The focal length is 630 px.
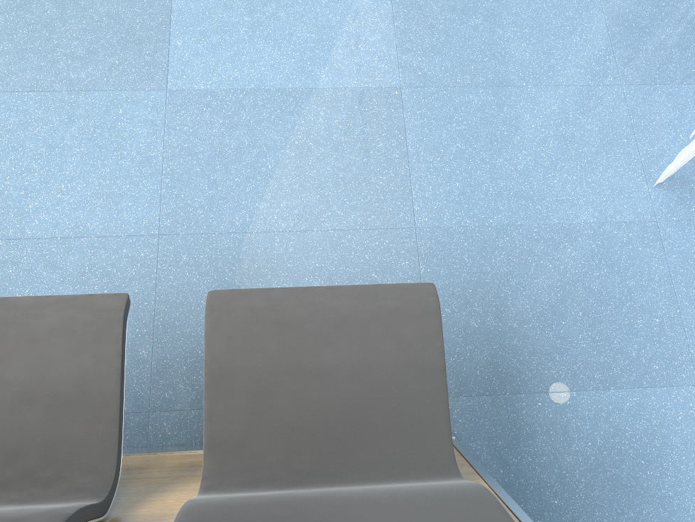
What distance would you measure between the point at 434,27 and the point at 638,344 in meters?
1.20

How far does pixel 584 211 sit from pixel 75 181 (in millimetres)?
1513

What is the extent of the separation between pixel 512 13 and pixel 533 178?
640 mm

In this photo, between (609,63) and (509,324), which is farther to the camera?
(609,63)

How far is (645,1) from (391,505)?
80.4 inches

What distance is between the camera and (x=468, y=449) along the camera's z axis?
5.33ft

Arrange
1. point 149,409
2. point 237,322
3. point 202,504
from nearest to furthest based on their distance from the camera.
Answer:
point 202,504
point 237,322
point 149,409

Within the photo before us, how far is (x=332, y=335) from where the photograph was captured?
4.24 feet

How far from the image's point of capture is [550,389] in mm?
1693

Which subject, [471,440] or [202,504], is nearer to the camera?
[202,504]

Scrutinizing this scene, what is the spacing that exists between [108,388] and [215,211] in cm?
71

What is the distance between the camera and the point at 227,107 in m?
1.95

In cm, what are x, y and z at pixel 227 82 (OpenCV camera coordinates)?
(-38, -56, 198)

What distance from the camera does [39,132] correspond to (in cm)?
188

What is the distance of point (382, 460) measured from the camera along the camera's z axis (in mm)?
1227

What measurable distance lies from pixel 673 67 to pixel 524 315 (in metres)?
1.06

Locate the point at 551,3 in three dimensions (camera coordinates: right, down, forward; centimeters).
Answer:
(71, -90, 218)

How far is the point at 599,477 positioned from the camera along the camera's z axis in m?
1.62

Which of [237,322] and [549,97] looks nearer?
[237,322]

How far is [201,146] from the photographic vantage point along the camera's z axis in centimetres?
189

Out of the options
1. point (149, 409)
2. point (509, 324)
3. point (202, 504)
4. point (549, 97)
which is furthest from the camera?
point (549, 97)

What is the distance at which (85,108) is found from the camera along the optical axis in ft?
6.28

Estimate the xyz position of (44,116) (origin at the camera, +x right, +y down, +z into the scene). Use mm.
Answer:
(-916, -437, 1896)
